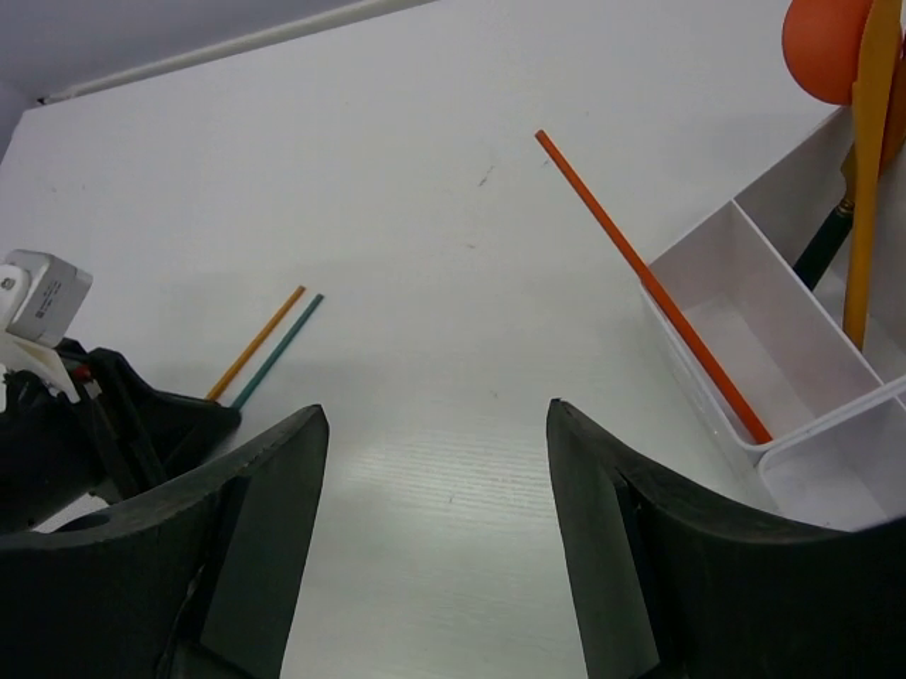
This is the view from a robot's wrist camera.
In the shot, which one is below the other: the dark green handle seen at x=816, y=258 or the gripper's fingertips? the gripper's fingertips
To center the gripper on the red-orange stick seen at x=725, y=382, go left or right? right
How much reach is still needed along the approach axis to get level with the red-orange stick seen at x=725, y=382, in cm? 8.1
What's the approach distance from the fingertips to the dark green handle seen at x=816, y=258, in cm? 9.9
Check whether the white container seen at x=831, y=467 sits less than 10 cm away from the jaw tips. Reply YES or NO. NO
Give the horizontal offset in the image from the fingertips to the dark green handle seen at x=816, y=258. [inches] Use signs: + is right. 6.3
